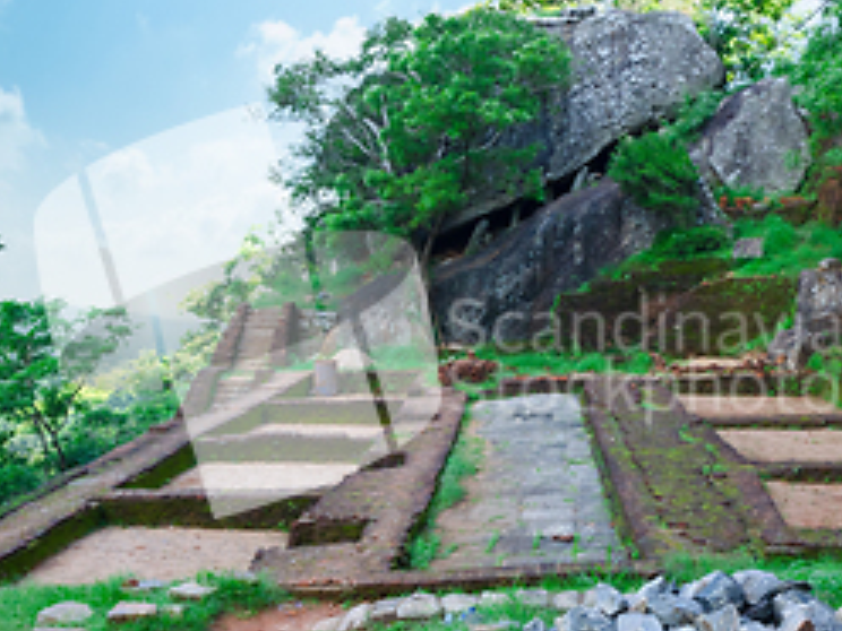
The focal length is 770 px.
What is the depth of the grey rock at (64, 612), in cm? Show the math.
Edges: (37, 613), (93, 612)
True size ≈ 32.7 cm
Size in pixels = √((93 - 37)² + (613 - 612)²) = 56 px
Distance from the camera = focal length · true size / size in pixels = 770 · 32.7 / 56 = 449.6 cm
